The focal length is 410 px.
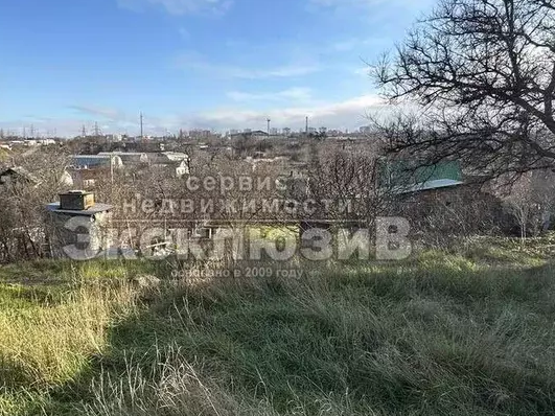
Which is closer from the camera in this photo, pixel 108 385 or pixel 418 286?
pixel 108 385

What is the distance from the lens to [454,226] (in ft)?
39.2

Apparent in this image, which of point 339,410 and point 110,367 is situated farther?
point 110,367

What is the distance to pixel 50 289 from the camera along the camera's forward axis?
16.4 feet

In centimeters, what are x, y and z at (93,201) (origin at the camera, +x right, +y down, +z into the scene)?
(-414, -12, 869)

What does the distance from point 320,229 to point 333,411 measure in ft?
19.6

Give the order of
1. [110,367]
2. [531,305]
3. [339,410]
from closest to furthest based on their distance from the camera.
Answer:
1. [339,410]
2. [110,367]
3. [531,305]

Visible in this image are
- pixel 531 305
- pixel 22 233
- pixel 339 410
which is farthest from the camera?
pixel 22 233

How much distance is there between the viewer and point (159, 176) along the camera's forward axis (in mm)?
14401

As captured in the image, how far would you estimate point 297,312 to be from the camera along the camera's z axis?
4248mm

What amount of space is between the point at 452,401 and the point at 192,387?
1.78m

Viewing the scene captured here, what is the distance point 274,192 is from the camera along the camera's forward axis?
10.0 metres

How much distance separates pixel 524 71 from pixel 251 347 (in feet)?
38.5

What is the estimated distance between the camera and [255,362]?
328 centimetres

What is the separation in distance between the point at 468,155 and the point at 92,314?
1172cm

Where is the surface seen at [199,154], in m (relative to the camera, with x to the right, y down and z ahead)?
(-4.35, -2.80, 21.65)

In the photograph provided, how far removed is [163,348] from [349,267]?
3590mm

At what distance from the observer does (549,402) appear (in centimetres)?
296

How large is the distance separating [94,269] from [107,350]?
3412 millimetres

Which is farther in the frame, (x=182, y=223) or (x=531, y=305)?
(x=182, y=223)

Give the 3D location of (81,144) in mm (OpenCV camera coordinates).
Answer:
(-18802, -5866, 37140)

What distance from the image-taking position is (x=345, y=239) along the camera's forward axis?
8.04 m

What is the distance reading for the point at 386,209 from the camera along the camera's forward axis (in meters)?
8.97
